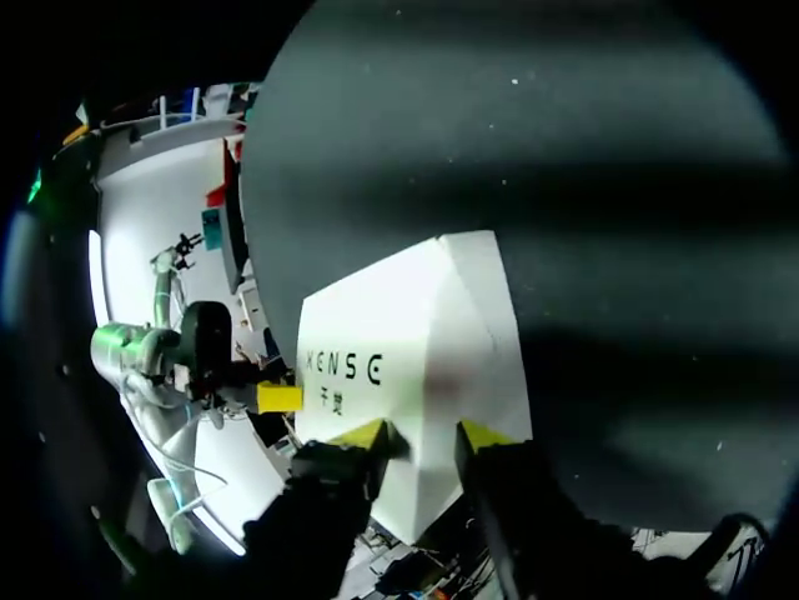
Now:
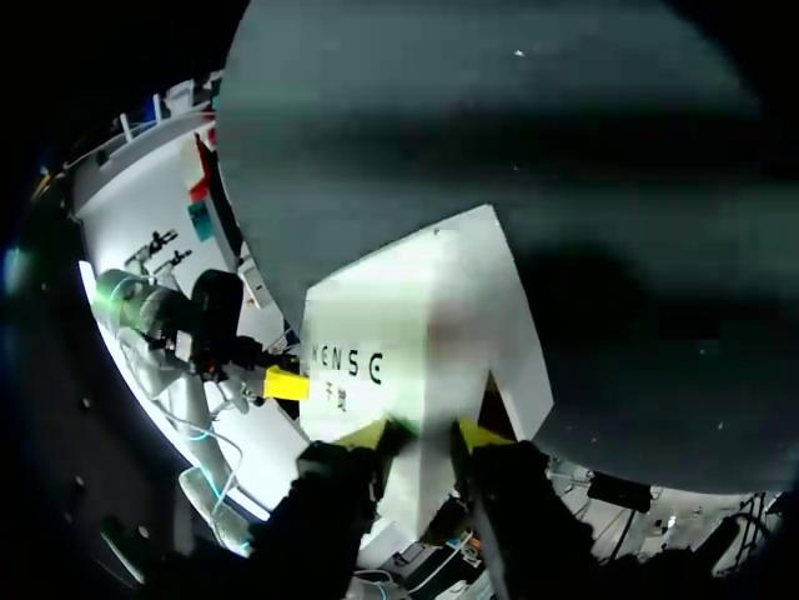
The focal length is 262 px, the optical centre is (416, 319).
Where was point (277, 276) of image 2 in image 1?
[276, 290]
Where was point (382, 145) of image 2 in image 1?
[395, 169]
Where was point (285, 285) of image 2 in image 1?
[280, 305]
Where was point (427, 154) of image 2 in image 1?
[434, 179]
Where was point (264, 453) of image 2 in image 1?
[232, 473]
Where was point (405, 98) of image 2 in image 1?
[421, 125]
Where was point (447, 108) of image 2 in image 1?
[457, 136]
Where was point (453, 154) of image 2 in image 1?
[458, 179]
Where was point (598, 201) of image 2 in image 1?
[589, 223]
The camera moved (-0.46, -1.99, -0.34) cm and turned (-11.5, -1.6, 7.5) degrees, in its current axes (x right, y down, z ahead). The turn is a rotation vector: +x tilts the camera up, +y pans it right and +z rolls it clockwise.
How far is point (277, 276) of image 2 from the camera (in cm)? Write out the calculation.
Same point in image 1: (276, 290)
Lens distortion: too large to triangulate
Depth ≈ 51.1 cm
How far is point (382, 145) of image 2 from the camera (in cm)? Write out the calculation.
Same point in image 1: (395, 169)
Lens distortion: too large to triangulate
Depth ≈ 14.0 cm
